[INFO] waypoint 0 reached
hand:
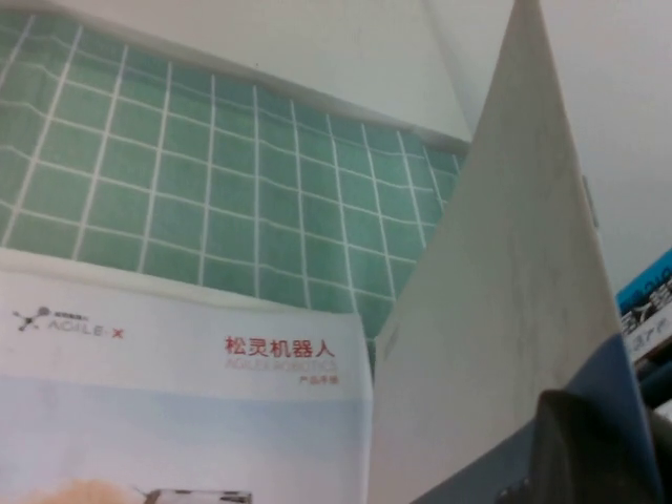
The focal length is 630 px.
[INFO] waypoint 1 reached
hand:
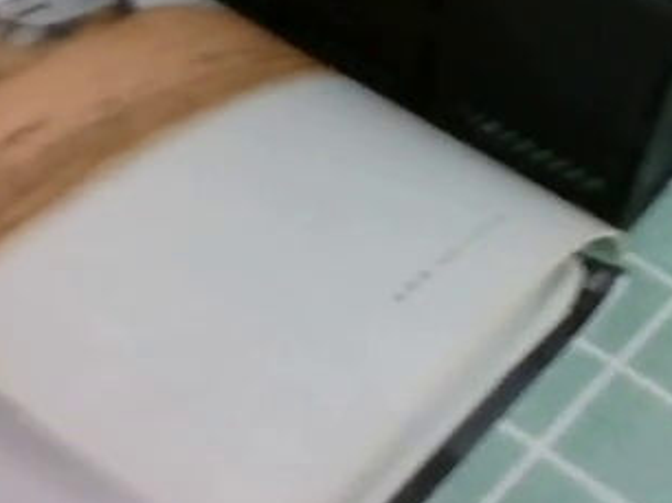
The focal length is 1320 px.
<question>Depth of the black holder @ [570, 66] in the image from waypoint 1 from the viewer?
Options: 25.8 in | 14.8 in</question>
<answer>14.8 in</answer>
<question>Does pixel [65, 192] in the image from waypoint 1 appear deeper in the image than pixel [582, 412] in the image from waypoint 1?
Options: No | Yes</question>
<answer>No</answer>
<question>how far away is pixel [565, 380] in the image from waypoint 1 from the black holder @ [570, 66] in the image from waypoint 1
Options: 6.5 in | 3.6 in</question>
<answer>3.6 in</answer>
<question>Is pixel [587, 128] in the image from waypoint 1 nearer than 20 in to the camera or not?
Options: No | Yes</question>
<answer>Yes</answer>
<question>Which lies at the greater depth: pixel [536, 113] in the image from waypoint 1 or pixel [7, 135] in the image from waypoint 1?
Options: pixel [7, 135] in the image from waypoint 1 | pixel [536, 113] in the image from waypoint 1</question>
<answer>pixel [536, 113] in the image from waypoint 1</answer>
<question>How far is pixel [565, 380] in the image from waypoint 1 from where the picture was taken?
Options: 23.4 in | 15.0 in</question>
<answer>15.0 in</answer>
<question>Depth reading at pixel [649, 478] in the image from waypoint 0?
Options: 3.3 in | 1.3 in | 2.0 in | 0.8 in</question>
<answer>3.3 in</answer>
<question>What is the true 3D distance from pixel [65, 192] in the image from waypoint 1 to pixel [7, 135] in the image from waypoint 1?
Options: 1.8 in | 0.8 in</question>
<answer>0.8 in</answer>
